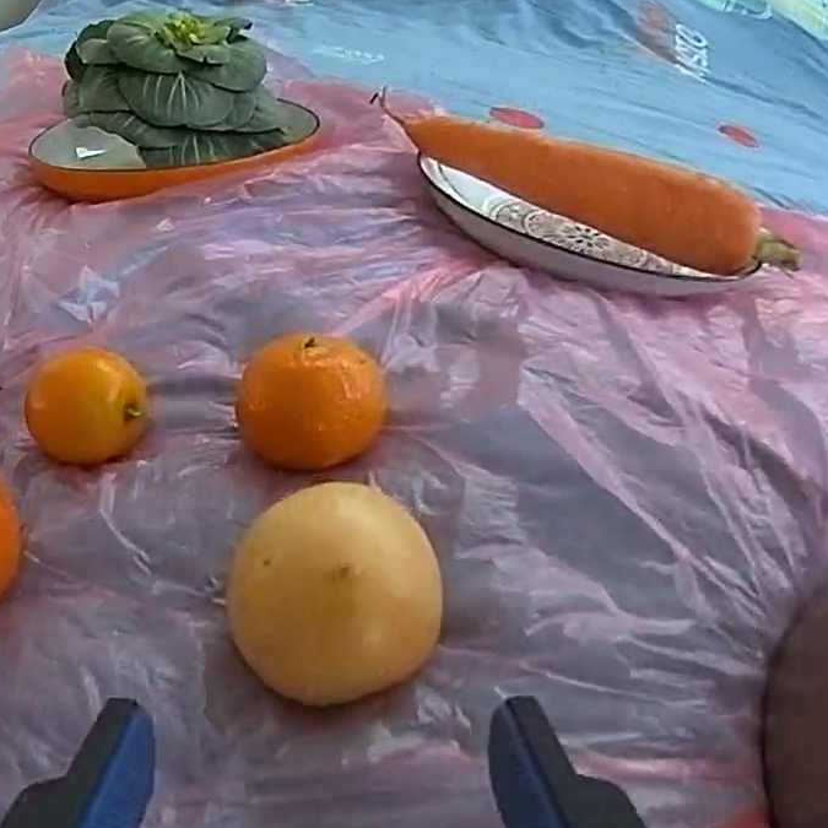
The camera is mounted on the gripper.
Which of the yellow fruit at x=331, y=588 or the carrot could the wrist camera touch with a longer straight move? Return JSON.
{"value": "the carrot"}
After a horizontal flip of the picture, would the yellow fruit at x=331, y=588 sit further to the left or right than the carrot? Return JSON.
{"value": "right"}
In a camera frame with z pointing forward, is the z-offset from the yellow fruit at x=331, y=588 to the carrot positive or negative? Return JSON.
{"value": "positive"}
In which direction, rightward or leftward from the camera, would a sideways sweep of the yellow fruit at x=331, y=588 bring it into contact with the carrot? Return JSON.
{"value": "rightward"}
